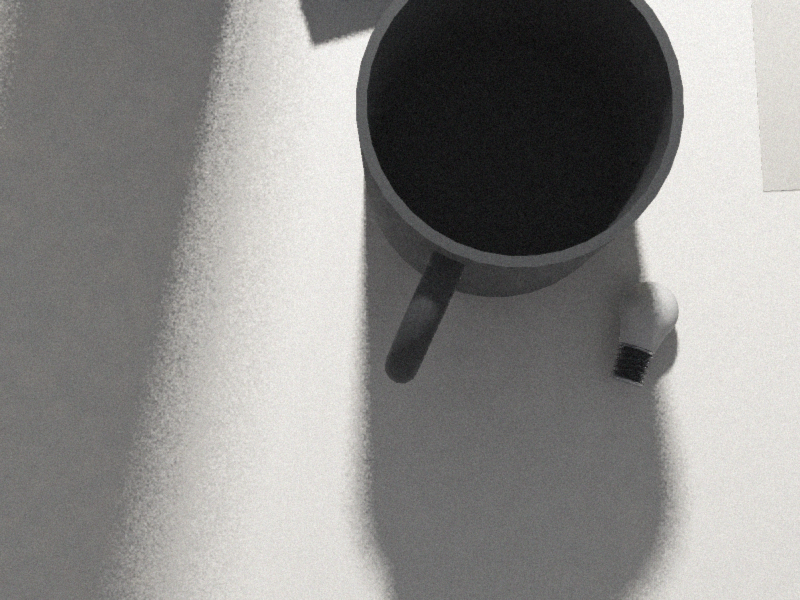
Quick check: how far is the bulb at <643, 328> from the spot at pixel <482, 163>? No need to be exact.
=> approx 8 cm
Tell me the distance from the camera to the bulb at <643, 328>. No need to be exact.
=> Estimated at 52 cm.
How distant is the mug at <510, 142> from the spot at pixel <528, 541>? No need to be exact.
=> My estimate is 13 cm.
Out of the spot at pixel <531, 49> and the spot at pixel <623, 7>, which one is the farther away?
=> Probably the spot at pixel <531, 49>.
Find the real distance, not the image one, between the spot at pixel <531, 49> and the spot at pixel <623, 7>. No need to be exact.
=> About 10 cm, straight-line.
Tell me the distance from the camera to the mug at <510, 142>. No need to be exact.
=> 53 cm from the camera.
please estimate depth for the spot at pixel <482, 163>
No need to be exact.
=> I'd say 53 cm.
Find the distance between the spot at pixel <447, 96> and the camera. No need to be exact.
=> That's 53 cm.
